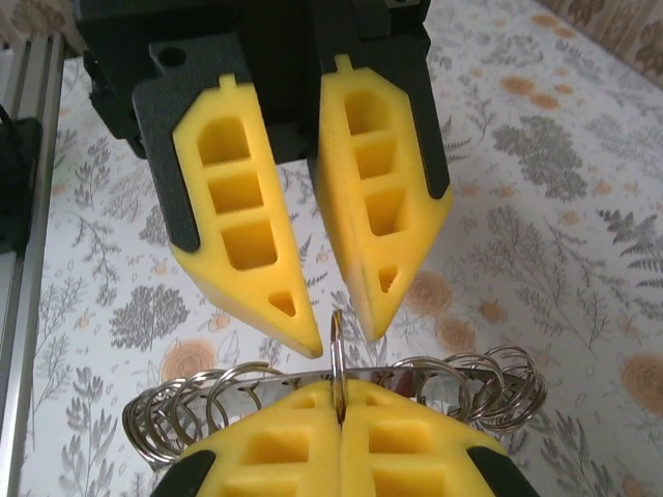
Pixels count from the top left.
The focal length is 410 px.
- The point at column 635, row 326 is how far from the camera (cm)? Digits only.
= 31.2
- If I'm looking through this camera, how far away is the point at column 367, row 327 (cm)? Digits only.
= 10.0
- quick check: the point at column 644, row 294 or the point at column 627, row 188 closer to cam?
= point at column 644, row 294
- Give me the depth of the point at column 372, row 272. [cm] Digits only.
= 9.4
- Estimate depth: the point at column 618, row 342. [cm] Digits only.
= 30.5
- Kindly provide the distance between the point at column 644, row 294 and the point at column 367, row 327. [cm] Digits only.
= 33.5
